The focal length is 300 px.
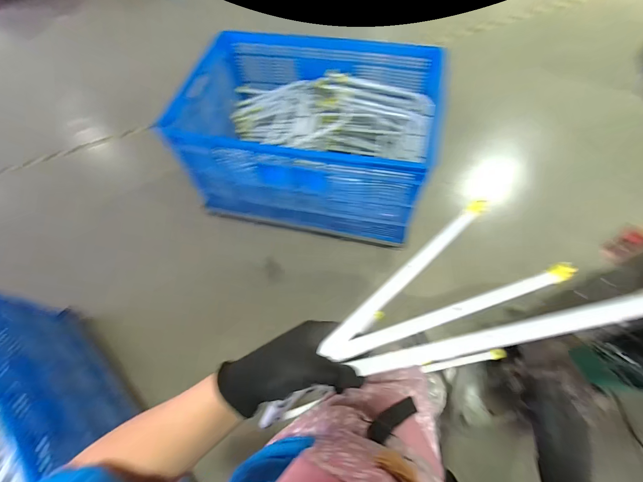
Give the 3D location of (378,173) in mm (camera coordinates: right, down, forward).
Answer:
(213, -254, 1139)

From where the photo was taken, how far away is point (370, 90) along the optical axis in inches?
57.17

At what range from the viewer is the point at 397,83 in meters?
1.41

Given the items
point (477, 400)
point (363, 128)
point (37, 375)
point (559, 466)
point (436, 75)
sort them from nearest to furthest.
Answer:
point (559, 466), point (37, 375), point (477, 400), point (436, 75), point (363, 128)

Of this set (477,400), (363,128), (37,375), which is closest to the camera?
(37,375)

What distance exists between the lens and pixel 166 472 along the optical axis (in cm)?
26.8

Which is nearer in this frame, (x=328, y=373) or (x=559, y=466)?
(x=328, y=373)

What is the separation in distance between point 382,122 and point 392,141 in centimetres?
12.7

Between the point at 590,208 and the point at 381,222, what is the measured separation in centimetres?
133.6

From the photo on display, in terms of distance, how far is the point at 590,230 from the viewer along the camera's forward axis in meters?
1.72

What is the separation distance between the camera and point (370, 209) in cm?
135.7

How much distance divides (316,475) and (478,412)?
1270 mm

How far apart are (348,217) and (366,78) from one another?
26.03 inches

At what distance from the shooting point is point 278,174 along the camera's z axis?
1.28m

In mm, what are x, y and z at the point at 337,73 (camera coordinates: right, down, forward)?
(74, -795, 1436)

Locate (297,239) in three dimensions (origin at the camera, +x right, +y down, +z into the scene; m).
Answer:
(-0.149, -0.012, 1.845)

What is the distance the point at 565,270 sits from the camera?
446mm

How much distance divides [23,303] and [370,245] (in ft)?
5.20

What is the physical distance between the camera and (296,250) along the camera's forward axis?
6.095 feet

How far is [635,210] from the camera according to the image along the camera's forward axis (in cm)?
159.4

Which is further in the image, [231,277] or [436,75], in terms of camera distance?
[231,277]

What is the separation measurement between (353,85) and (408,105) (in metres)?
0.28

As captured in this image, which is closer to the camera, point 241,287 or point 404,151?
point 404,151
